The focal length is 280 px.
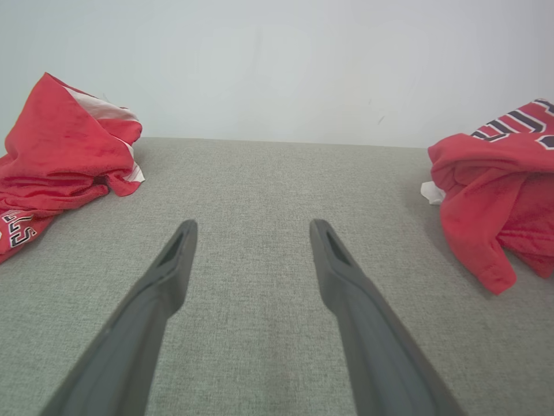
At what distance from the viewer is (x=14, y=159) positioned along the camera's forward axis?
0.230m

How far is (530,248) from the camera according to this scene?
228 millimetres

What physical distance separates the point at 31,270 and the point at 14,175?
0.095 m

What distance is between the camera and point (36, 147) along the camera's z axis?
229 mm

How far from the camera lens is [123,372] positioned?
5.4cm

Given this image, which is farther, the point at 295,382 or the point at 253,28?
the point at 253,28

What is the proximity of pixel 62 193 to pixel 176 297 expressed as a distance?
0.790ft

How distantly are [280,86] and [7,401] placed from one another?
0.596 metres

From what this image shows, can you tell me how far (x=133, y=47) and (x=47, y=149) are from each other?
1.313 ft

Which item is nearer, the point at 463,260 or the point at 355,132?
the point at 463,260

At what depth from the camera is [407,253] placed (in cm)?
24.1

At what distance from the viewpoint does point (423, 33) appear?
0.546m

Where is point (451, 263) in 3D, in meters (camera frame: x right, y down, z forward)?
(0.144, 0.046, 0.237)

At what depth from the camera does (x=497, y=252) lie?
209 mm

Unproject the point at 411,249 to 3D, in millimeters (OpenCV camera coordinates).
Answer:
(115, 36, 246)

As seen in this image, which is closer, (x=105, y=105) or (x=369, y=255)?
(x=369, y=255)

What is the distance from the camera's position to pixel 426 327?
19.1cm

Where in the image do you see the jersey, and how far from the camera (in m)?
(532,185), 0.219 m
